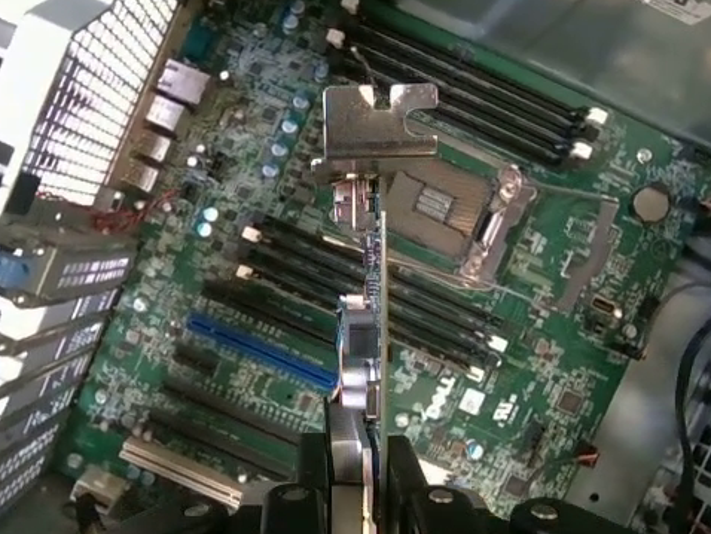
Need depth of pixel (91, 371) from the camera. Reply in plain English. Seen from the camera, pixel (91, 371) lies at a depth of 32.8 cm.
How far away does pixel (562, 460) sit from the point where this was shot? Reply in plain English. The picture puts pixel (562, 460) at a depth of 34.5 cm.
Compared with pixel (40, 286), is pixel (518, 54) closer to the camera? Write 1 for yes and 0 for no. 0
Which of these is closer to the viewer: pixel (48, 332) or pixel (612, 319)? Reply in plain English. Of pixel (612, 319) and pixel (48, 332), the one nearer the lens is pixel (48, 332).
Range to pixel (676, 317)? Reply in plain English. The camera depth at pixel (676, 317) is 35.4 cm.
